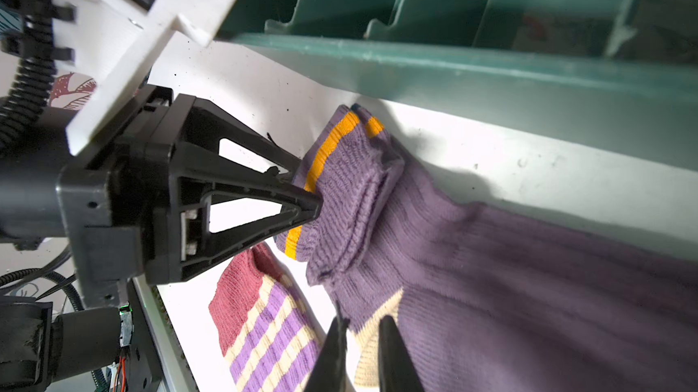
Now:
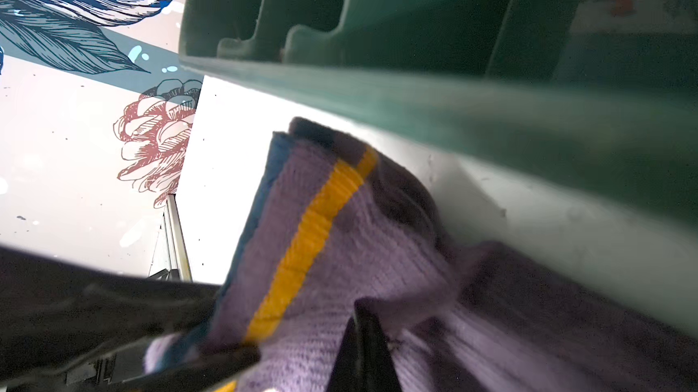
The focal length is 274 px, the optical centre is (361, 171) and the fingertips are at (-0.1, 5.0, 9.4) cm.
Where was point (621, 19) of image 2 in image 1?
[539, 42]
